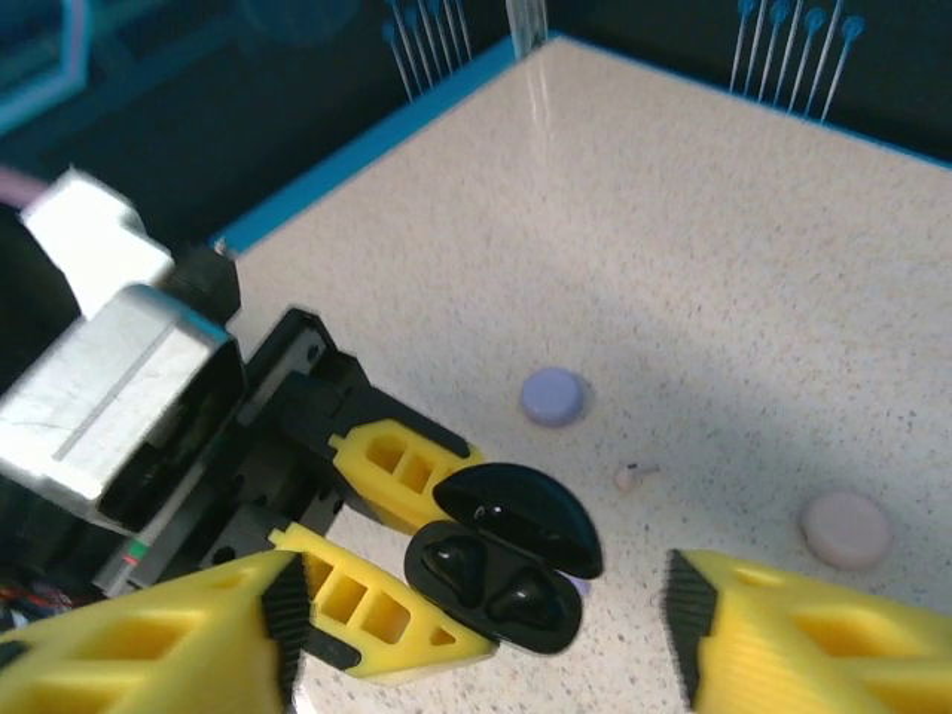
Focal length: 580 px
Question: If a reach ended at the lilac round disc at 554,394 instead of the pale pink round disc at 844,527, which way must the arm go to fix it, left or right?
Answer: right

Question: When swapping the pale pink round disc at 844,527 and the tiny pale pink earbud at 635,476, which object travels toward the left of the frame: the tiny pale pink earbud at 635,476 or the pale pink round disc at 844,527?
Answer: the pale pink round disc

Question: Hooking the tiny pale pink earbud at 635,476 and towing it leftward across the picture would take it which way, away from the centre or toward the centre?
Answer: toward the centre

